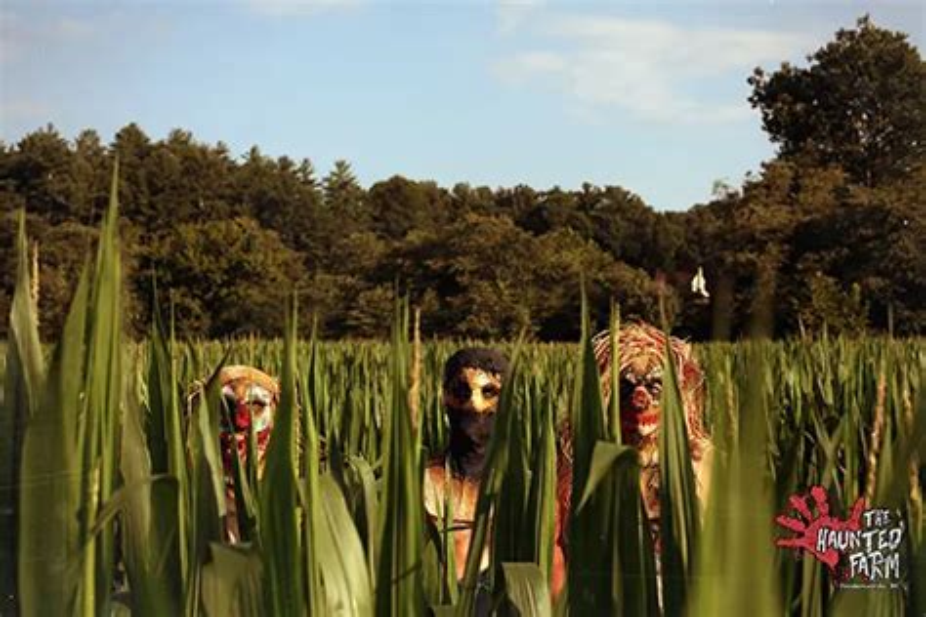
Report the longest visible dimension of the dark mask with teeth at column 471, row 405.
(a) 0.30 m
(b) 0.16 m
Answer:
(a)
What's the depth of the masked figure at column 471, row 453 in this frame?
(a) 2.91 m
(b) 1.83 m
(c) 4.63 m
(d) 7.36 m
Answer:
(c)
